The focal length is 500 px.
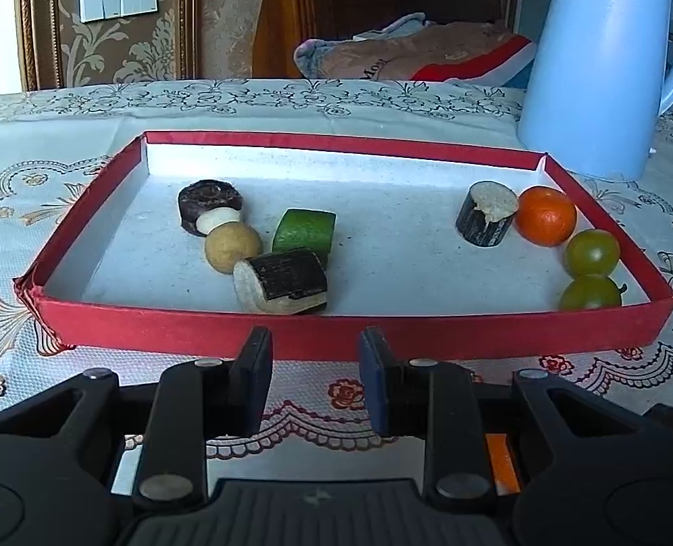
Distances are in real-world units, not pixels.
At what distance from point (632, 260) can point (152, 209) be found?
0.310 meters

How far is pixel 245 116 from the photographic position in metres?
0.482

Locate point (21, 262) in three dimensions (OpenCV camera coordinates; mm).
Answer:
(-188, -2, 262)

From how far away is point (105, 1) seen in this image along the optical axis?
2.546ft

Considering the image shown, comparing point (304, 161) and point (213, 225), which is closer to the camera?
point (213, 225)

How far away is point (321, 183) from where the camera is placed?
1.208 ft

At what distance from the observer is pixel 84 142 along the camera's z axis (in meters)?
0.413

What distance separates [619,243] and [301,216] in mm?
201

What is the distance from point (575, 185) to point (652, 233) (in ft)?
0.299

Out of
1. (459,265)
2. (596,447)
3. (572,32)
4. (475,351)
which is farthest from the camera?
(572,32)

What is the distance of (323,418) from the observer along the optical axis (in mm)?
204

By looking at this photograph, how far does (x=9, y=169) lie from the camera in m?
0.354

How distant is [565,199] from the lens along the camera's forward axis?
318mm

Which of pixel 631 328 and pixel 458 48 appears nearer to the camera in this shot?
pixel 631 328

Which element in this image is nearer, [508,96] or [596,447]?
[596,447]

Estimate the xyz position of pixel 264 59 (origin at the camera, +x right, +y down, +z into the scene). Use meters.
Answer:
(-0.184, -0.546, 1.212)

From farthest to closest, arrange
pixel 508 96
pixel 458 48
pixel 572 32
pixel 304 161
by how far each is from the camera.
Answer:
pixel 458 48, pixel 508 96, pixel 572 32, pixel 304 161

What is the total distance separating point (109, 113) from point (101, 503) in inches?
20.01

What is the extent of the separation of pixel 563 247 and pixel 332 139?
183 millimetres

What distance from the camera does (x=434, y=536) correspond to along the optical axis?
5.5cm

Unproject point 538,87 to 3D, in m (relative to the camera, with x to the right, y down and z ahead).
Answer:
(0.208, -0.184, 0.461)

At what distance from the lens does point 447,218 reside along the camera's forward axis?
34.2 cm

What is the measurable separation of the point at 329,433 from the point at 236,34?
1.195m
